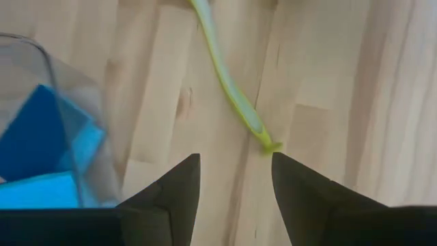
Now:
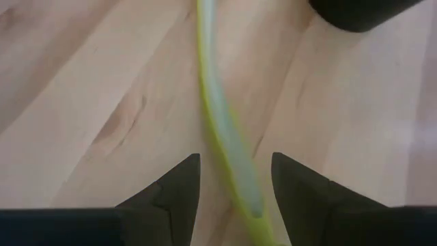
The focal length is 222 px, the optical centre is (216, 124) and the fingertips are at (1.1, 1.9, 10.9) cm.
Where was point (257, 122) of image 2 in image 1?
[254, 85]
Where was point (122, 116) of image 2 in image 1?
[183, 100]
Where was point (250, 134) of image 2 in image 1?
[251, 94]
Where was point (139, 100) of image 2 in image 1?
[188, 89]
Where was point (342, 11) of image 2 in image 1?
out of view
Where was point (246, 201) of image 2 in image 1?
[253, 128]
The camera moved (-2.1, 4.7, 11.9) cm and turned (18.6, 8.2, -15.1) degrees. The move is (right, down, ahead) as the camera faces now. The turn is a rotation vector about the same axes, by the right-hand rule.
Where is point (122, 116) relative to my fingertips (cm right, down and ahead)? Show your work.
Same point in image 1: (183, 100)
Lens distortion: small
Without the rotation = (183, 100) rotated by (-18.6, -8.2, 15.1) degrees = (147, 160)
Shift in y = 160 - 116 = 44 px
Pixels from centre = 160 - 124 = 36 px
Depth = (focal length * move down - pixels from centre * move ahead) / shift = (222 * 4.7 - 36 * 11.9) / 44 = (1043.4 - 428.4) / 44 = 615 / 44 = 14.0 cm
Right of the camera = (x - centre x) * depth / focal length = (122 - 216) * 14.0 / 222 = -5.9 cm
Down from the camera = (y - centre y) * depth / focal length = (116 - 124) * 14.0 / 222 = -0.5 cm
Offset = (right, down, depth) - fingertips = (-5.9, -0.5, 14.0) - (1.1, 1.9, 10.9) = (-7.0, -2.4, 3.1) cm
Would closing now pinch that exact spot? no
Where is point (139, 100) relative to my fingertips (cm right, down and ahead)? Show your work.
Same point in image 1: (188, 89)
Lens distortion: small
Without the rotation = (188, 89) rotated by (-18.6, -8.2, 15.1) degrees = (156, 150)
Shift in y = 150 - 100 = 50 px
Pixels from centre = 150 - 124 = 26 px
Depth = (focal length * move down - pixels from centre * move ahead) / shift = (222 * 4.7 - 26 * 11.9) / 50 = (1043.4 - 309.4) / 50 = 734 / 50 = 14.7 cm
Right of the camera = (x - centre x) * depth / focal length = (139 - 216) * 14.7 / 222 = -5.1 cm
Down from the camera = (y - centre y) * depth / focal length = (100 - 124) * 14.7 / 222 = -1.6 cm
Offset = (right, down, depth) - fingertips = (-5.1, -1.6, 14.7) - (1.1, 1.9, 10.9) = (-6.2, -3.5, 3.8) cm
Would closing now pinch that exact spot? no
